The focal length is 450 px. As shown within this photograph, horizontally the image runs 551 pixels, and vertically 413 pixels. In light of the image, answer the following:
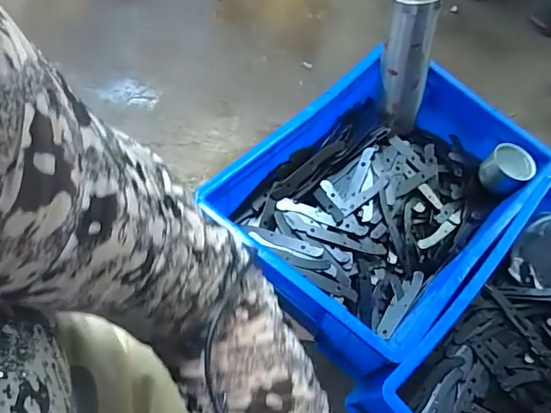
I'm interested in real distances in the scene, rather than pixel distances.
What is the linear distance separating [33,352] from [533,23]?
2.299m

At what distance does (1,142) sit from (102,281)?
0.224 ft

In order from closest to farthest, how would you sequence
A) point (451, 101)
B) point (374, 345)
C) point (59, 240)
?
point (59, 240) < point (374, 345) < point (451, 101)

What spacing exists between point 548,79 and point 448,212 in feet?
5.410

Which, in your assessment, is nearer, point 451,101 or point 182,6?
point 451,101

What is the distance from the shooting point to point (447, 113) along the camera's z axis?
0.722m

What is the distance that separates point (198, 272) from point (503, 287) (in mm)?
523

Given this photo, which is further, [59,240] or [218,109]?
[218,109]

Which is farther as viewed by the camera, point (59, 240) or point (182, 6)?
point (182, 6)

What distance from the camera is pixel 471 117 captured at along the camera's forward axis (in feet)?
2.293

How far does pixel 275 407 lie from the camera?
0.236 m

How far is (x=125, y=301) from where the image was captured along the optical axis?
0.204 m

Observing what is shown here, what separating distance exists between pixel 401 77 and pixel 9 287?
602 mm

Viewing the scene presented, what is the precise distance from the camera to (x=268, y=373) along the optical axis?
0.789 ft

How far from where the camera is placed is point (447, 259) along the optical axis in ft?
1.998

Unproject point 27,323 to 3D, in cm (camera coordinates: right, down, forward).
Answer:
(-11.3, 5.4, 19.6)

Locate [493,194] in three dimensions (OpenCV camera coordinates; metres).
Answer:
(0.309, -0.013, 0.650)

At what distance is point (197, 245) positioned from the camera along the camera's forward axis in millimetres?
232

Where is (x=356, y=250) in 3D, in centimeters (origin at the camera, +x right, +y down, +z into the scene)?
(10.6, 6.1, 58.7)

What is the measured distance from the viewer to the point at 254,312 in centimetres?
25.4

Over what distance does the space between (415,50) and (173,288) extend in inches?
20.69

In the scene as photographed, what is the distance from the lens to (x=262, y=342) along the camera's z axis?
0.246 m

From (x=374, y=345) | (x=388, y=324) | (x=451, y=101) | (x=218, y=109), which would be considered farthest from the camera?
(x=218, y=109)
